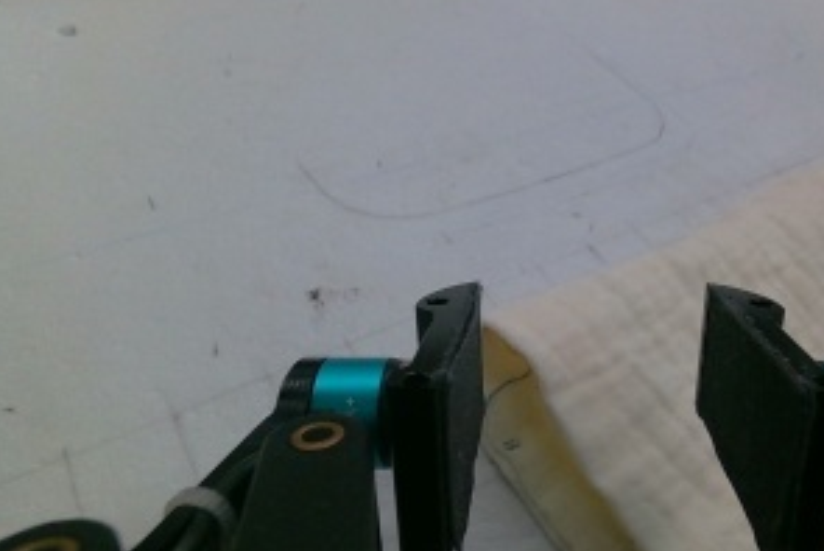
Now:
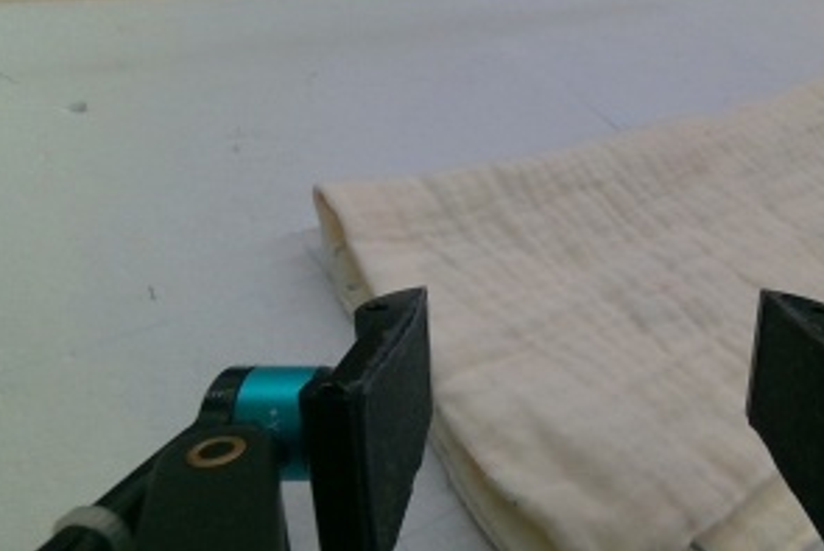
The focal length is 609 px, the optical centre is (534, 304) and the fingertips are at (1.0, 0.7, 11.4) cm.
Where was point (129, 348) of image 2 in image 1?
[132, 251]
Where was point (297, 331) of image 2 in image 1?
[293, 239]
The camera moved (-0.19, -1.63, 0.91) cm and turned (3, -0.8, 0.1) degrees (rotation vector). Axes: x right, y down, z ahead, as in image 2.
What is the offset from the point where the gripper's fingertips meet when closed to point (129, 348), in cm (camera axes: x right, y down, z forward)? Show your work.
Same point in image 1: (132, 251)
Lens distortion: small
With the camera's turn undone = (132, 251) rotated by (-3, 0.8, -0.1) degrees = (145, 284)
Parallax in y = 284 - 348 = -64 px
Pixels from centre = 284 - 304 = -20 px
Depth = (focal length * move down - pixels from centre * move ahead) / parallax = (609 * (-1.63) - (-20) * 0.91) / (-64) = (-992.67 - (-18.2)) / (-64) = -974.47 / (-64) = 15.2 cm
Right of the camera = (x - centre x) * depth / focal length = (129 - 534) * 15.2 / 609 = -10.1 cm
Down from the camera = (y - centre y) * depth / focal length = (348 - 304) * 15.2 / 609 = 1.1 cm
From the fingertips = (right, down, depth) - fingertips = (-10.1, 1.1, 15.2) - (1.0, 0.7, 11.4) = (-11.1, 0.4, 3.8) cm
If I closed now, would that point be between the fingertips? no
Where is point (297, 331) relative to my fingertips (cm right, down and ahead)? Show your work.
Same point in image 1: (293, 239)
Lens distortion: small
With the camera's turn undone = (293, 239) rotated by (-3, 0.8, -0.1) degrees = (304, 272)
Parallax in y = 272 - 331 = -59 px
Pixels from centre = 272 - 304 = -32 px
Depth = (focal length * move down - pixels from centre * move ahead) / parallax = (609 * (-1.63) - (-32) * 0.91) / (-59) = (-992.67 - (-29.12)) / (-59) = -963.55 / (-59) = 16.3 cm
Right of the camera = (x - centre x) * depth / focal length = (297 - 534) * 16.3 / 609 = -6.3 cm
Down from the camera = (y - centre y) * depth / focal length = (331 - 304) * 16.3 / 609 = 0.7 cm
From the fingertips = (right, down, depth) - fingertips = (-6.3, 0.7, 16.3) - (1.0, 0.7, 11.4) = (-7.3, 0.0, 4.9) cm
If I closed now, would that point be between the fingertips? no
